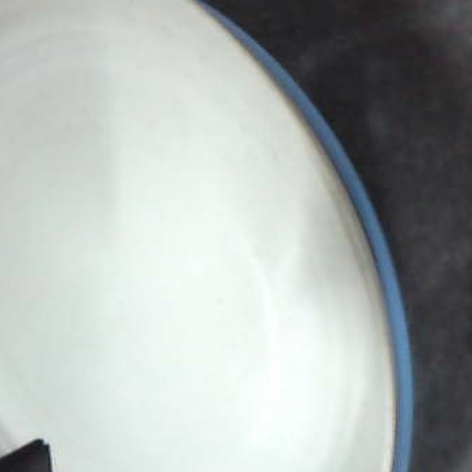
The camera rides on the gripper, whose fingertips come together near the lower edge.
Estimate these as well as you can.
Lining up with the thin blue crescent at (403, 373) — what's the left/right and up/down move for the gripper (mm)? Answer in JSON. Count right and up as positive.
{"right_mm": 29, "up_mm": 3}
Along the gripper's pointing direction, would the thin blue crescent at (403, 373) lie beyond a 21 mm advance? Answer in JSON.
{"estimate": true}
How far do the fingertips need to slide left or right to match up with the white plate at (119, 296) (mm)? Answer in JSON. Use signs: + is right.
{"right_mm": -53}
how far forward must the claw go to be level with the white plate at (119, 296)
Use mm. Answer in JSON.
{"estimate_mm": 86}
